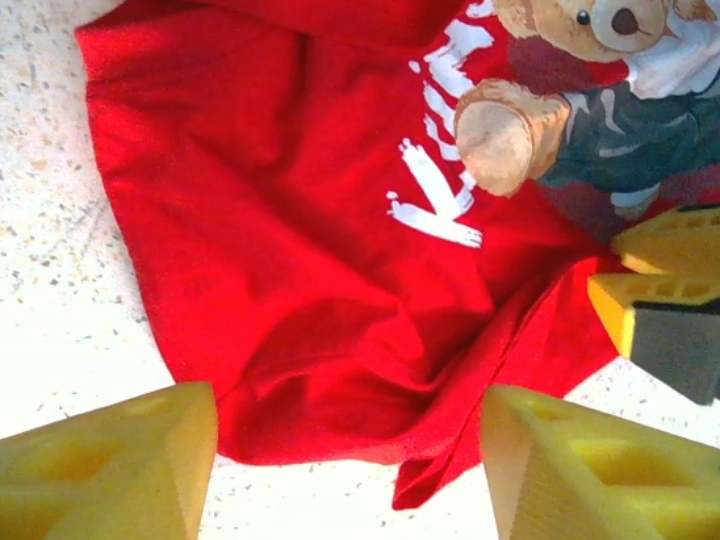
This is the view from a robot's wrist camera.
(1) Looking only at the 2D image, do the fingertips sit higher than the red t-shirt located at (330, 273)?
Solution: no
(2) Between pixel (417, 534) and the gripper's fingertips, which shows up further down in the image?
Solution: pixel (417, 534)
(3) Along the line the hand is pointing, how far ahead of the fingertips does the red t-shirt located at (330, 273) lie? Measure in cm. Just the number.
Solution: 10.6
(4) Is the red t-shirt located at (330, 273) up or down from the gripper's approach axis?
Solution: down
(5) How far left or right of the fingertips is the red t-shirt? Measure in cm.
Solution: left 0.7
